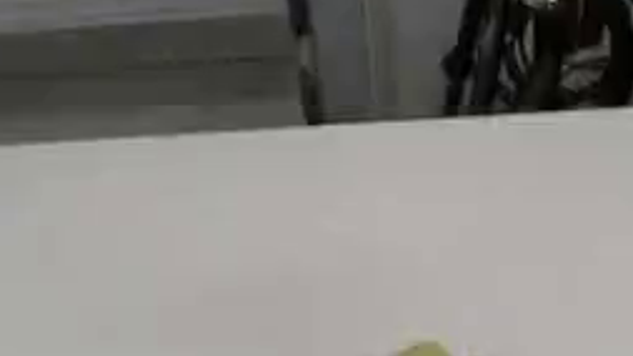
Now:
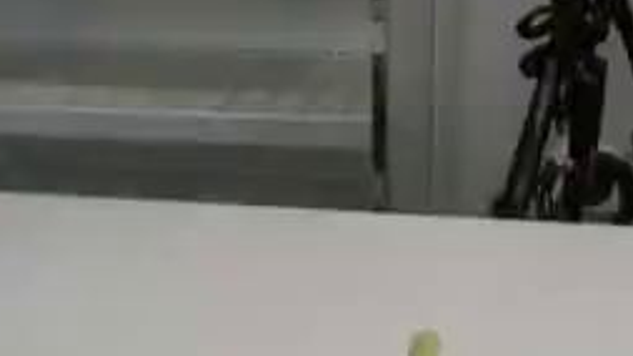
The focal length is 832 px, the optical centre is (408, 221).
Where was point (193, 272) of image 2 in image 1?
out of view
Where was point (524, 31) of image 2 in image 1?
out of view
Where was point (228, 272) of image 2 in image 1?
[63, 281]
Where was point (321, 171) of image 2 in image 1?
[230, 45]
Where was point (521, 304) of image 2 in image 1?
[615, 286]
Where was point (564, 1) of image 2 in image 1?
out of view
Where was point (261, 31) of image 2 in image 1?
out of view
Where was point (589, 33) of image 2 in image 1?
out of view
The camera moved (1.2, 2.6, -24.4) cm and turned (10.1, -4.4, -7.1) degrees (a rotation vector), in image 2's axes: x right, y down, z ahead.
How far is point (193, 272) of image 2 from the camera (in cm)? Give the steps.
In image 1: out of view, so can't triangulate
Depth ≈ 53.7 cm
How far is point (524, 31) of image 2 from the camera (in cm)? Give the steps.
In image 1: out of view, so can't triangulate
Depth ≈ 126.2 cm
